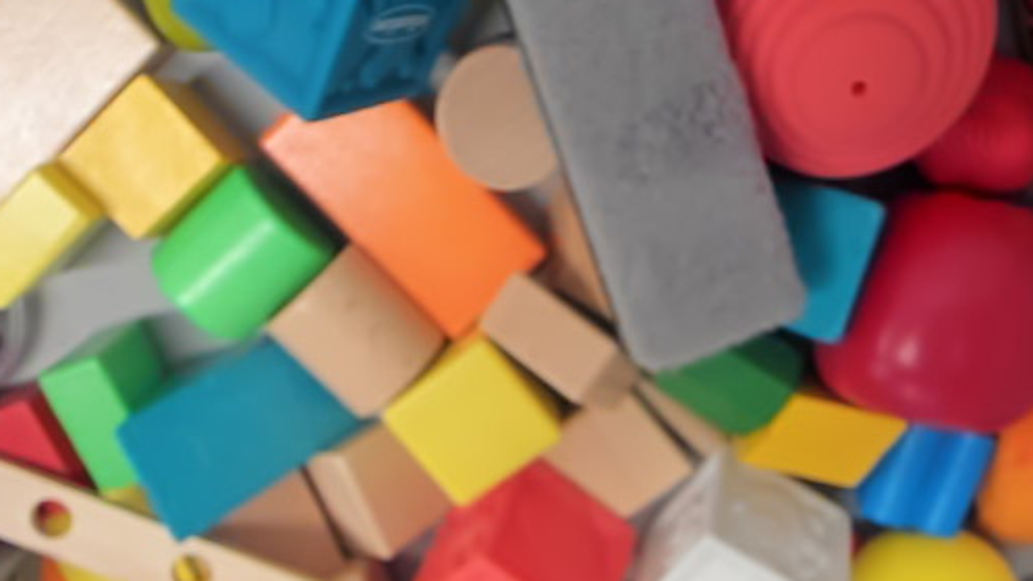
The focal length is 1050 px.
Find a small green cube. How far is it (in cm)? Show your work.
Location: (113, 376)
Edges: (69, 435), (165, 381)
Apparent size = sqrt((165 - 69)**2 + (435 - 381)**2) = 110 px
Real size ~ 3.9 cm
Distance from the camera = focal length * real size / apparent size = 1050 * 3.9 / 110 = 37.2 cm
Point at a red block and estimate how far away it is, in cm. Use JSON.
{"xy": [521, 573], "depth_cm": 34.4}
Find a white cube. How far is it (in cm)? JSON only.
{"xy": [743, 567], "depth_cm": 34.3}
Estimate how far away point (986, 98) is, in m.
0.320
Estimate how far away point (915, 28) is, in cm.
27.8
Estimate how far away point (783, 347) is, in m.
0.351
